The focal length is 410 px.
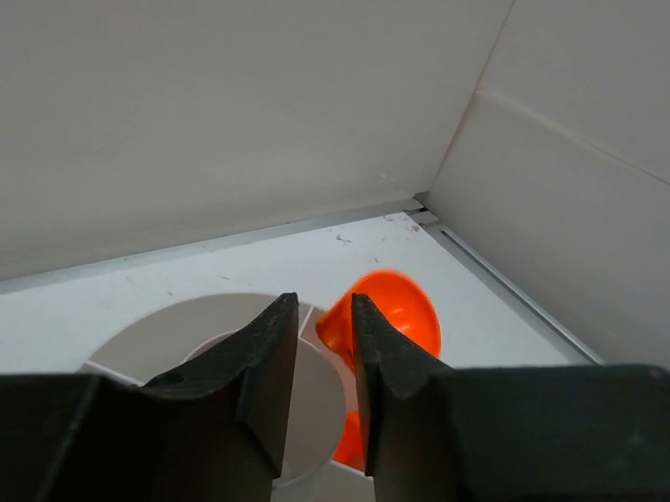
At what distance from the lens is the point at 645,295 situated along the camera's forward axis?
1.257ft

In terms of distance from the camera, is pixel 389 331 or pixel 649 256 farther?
pixel 649 256

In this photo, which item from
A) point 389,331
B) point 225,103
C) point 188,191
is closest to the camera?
point 389,331

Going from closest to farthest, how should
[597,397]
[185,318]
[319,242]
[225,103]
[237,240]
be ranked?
[597,397] → [185,318] → [225,103] → [237,240] → [319,242]

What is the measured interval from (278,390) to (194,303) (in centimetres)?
11.0

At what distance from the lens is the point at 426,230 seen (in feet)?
1.663

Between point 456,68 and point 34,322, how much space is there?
45.2 centimetres

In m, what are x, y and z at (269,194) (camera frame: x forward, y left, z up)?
(0.415, 0.069, 0.064)

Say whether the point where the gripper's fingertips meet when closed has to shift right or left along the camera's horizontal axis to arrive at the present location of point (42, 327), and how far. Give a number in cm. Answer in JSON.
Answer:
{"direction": "left", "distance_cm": 19.1}

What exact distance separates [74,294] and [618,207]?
477 millimetres

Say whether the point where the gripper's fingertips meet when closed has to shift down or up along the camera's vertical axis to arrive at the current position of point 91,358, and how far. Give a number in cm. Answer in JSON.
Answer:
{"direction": "down", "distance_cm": 2.4}

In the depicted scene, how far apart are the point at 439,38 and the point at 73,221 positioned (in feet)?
1.218

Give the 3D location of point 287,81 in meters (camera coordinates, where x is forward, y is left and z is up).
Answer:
(0.342, 0.042, 0.148)

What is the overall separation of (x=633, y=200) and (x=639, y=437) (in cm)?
43.7

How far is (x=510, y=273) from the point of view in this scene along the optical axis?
1.573 ft

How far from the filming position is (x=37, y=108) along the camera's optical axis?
25.6 centimetres

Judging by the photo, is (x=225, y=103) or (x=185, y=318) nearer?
(x=185, y=318)

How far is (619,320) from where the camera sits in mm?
403

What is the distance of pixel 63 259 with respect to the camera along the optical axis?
329mm

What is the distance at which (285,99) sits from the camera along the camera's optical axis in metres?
0.353

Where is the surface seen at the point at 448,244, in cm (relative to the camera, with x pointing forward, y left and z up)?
(49.5, -13.4, 1.5)

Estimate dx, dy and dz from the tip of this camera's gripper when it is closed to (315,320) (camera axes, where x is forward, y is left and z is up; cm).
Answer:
(5.3, 0.5, -1.5)

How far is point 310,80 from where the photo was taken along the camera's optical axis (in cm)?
35.5

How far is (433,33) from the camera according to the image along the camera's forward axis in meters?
0.397

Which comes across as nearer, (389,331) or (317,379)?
(389,331)

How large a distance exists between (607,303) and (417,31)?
0.328 meters

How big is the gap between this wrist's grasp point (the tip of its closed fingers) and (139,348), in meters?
0.085
